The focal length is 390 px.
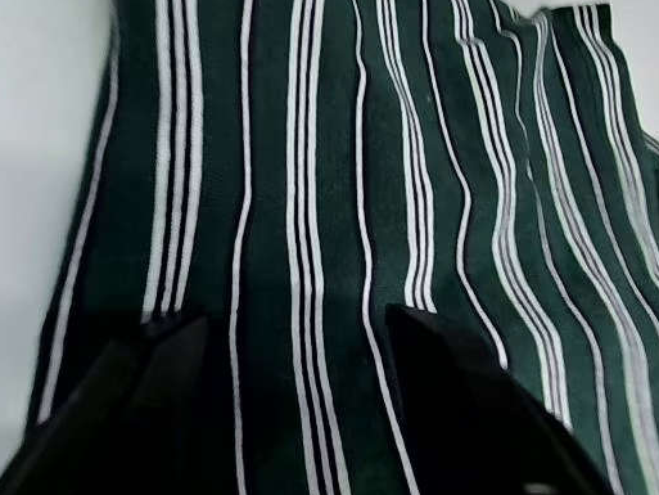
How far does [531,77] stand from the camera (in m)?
0.212

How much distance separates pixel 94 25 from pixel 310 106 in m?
0.068

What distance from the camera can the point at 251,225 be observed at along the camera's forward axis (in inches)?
4.70

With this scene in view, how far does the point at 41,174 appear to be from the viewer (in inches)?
4.05

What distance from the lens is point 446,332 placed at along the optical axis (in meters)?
0.079

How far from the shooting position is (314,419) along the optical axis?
4.34 inches

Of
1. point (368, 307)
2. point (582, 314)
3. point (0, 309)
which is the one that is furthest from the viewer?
point (582, 314)

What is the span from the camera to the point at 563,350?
0.172m

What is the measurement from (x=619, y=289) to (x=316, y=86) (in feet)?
0.577

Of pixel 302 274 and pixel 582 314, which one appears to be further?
pixel 582 314

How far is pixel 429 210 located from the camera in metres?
0.156

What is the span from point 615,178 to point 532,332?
0.115 meters

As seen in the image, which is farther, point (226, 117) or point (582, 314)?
point (582, 314)

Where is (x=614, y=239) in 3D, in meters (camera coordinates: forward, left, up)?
(0.211, -0.148, 0.004)

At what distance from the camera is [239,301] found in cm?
11.1

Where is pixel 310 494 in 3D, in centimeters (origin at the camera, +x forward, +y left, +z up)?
(10.2, 0.5, -6.7)

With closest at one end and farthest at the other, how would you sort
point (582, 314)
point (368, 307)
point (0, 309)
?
point (0, 309) → point (368, 307) → point (582, 314)

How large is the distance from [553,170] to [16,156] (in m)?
0.221

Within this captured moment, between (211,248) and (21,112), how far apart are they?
6.1 cm

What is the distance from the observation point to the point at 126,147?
0.110 m

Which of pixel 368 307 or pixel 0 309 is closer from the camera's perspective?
pixel 0 309

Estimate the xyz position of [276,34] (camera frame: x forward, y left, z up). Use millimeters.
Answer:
(137, 18, 72)

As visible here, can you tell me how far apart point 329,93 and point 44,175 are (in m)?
0.093
